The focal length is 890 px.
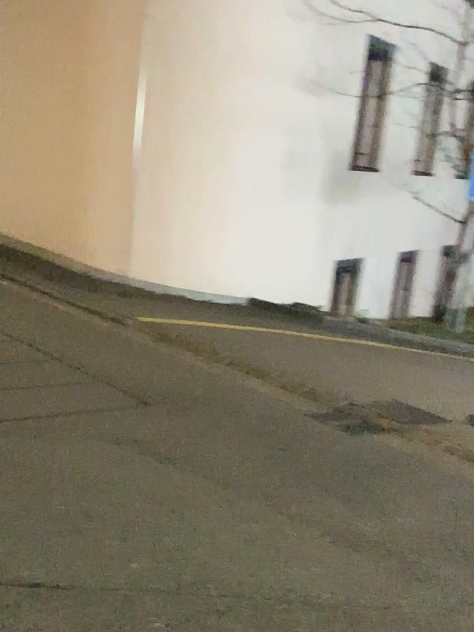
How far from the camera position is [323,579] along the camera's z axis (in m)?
3.58

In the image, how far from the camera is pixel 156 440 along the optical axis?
4896mm

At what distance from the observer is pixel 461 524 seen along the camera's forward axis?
438 cm

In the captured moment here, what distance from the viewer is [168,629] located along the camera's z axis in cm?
300

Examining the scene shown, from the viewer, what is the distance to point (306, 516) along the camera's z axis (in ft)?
13.7

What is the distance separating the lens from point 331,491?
457cm

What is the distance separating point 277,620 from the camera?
125 inches
